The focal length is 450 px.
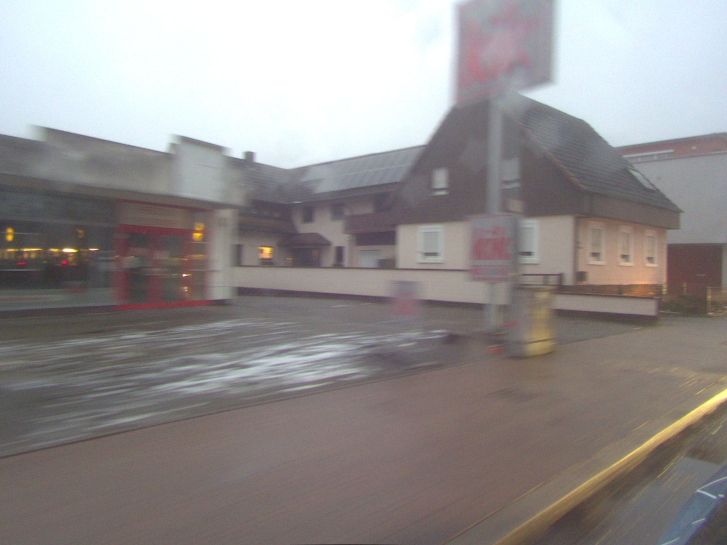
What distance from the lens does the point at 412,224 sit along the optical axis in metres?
20.9

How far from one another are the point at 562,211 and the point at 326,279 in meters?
9.74

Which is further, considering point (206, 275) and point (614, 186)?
point (614, 186)

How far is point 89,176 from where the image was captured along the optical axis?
10.2 metres

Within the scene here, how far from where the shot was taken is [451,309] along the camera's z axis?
14475 millimetres

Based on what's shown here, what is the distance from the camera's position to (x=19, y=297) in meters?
10.5

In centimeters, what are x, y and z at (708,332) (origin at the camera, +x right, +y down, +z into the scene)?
(802, 133, 1079)

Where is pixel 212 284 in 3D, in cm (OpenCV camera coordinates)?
(-493, 38, 1456)

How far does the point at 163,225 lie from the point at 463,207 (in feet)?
39.0

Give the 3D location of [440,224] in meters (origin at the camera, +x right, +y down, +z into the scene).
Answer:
(3.39, -2.07, 20.03)

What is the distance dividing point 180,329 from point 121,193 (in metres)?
5.15

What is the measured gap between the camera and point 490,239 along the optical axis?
8599mm

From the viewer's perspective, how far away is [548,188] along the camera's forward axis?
55.9 feet

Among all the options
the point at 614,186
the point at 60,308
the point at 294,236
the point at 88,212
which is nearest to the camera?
the point at 60,308

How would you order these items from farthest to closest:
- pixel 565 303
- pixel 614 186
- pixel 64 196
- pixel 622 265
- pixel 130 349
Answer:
pixel 622 265, pixel 614 186, pixel 565 303, pixel 64 196, pixel 130 349

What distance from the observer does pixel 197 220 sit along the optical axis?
16009 millimetres

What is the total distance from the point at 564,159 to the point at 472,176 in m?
3.56

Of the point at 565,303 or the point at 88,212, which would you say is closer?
the point at 565,303

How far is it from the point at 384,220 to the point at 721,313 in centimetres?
1541

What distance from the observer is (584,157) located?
18341mm

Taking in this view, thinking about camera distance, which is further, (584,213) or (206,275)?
(584,213)

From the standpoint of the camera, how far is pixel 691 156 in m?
27.9

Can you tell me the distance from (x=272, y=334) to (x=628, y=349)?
6664mm
